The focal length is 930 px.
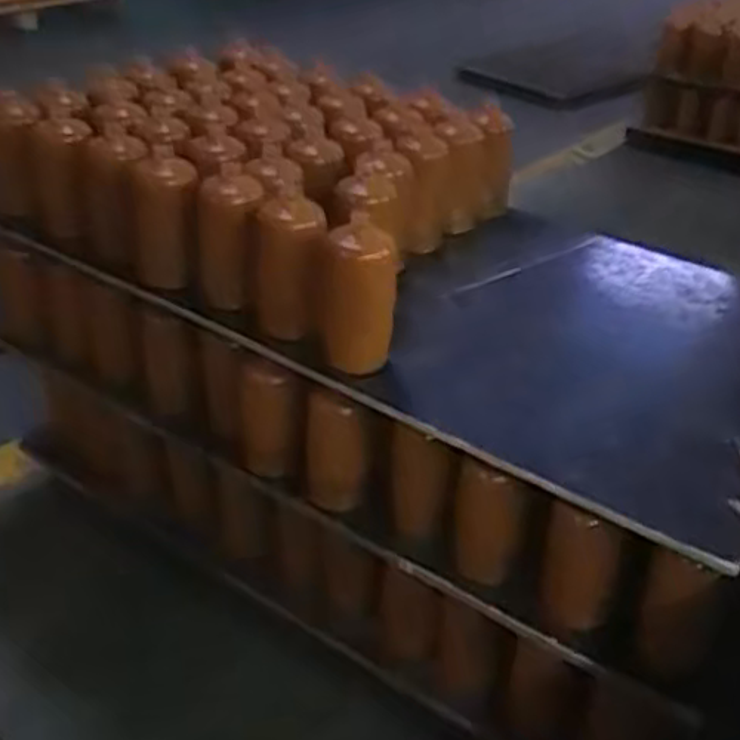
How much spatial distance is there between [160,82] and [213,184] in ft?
1.497

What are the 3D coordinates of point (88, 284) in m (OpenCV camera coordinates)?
(-0.416, -0.127, 1.380)

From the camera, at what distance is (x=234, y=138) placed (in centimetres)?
135.8

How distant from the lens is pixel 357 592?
121.2 centimetres

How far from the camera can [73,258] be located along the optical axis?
1.375 metres

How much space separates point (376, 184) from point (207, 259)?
23.8 cm

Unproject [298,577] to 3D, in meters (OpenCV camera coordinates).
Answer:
(-0.096, 0.277, 1.274)

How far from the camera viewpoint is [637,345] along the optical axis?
119.0 centimetres

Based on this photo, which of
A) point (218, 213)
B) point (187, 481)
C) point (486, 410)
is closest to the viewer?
point (486, 410)

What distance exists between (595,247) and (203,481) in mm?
685

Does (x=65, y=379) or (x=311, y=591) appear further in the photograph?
(x=65, y=379)

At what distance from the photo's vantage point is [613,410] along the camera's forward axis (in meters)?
1.060

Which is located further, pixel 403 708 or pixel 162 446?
pixel 162 446

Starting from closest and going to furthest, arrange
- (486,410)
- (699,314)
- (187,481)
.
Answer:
(486,410)
(699,314)
(187,481)

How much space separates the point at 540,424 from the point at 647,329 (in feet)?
0.953

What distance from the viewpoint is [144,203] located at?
1249 mm

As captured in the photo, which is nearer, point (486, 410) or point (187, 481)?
point (486, 410)

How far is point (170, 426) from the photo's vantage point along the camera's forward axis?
134.4 centimetres

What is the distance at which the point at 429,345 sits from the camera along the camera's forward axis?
115.3 cm

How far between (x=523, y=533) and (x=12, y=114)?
0.977 meters

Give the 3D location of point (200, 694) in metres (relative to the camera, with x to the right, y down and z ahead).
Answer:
(-0.230, 0.439, 1.310)

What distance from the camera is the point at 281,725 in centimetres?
123.0

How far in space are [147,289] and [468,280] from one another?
0.449m
